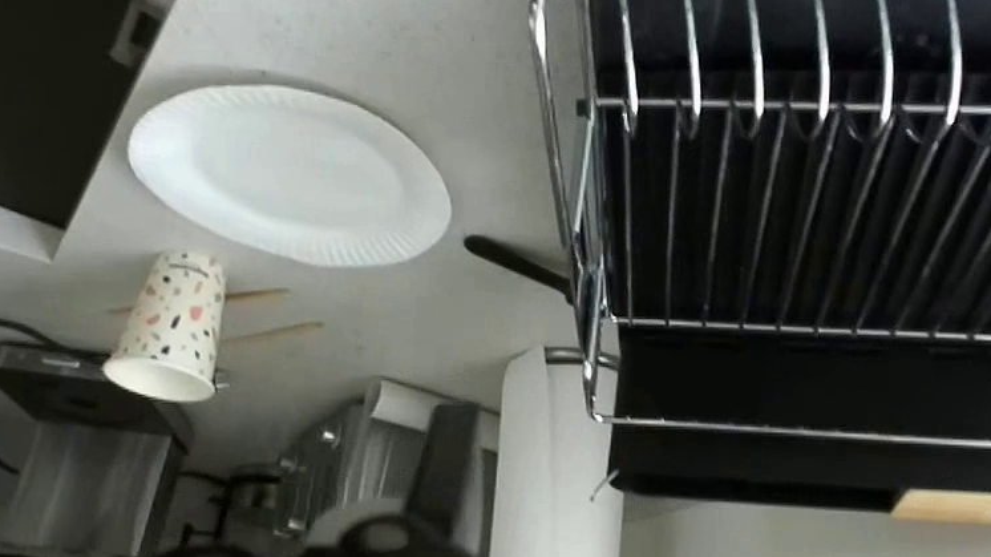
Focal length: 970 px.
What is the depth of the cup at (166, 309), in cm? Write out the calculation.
Physical size ≈ 12.7 cm
Edges: (157, 399), (173, 251)
Size in the image = √((173 − 157)² + (399 − 251)²) = 149 px
Distance = focal length × physical size ÷ size in the image = 970 × 12.7 ÷ 149 = 82.7 cm
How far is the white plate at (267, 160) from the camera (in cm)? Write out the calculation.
Physical size ≈ 22.1 cm
Edges: (137, 124), (448, 221)
Size in the image = √((448 − 137)² + (221 − 124)²) = 326 px
Distance = focal length × physical size ÷ size in the image = 970 × 22.1 ÷ 326 = 65.8 cm
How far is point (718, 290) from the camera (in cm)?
62.3
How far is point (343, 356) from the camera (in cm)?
100.9
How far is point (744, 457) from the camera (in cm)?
63.8
